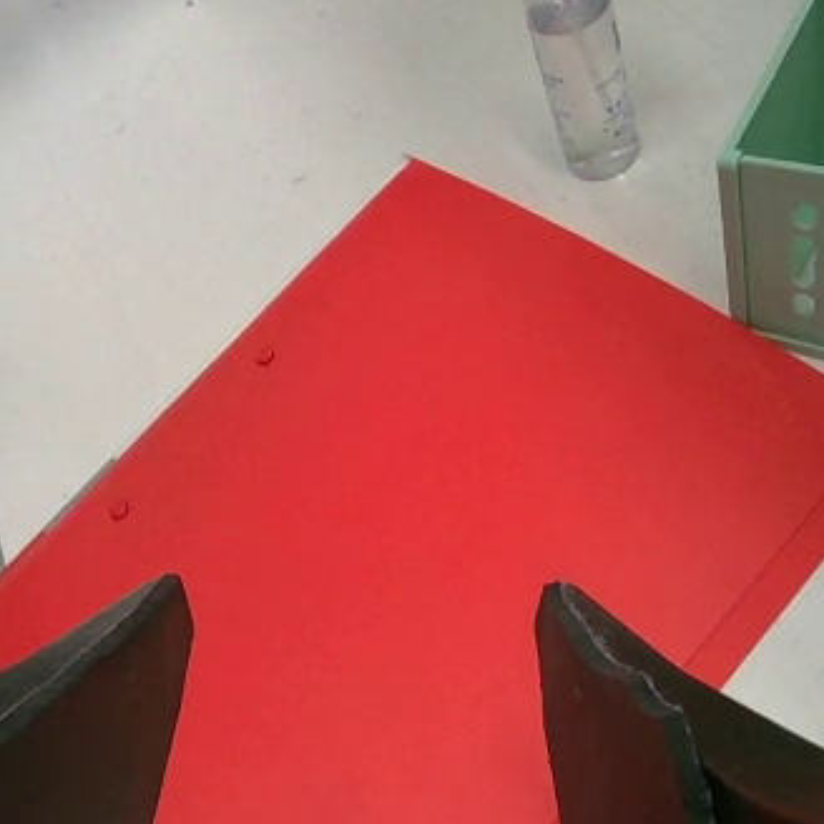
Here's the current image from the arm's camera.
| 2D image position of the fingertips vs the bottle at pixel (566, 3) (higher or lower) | lower |
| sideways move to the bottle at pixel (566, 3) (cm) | right: 6.3 |
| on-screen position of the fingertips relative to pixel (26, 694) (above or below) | above |
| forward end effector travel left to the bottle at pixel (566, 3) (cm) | 27.9 |
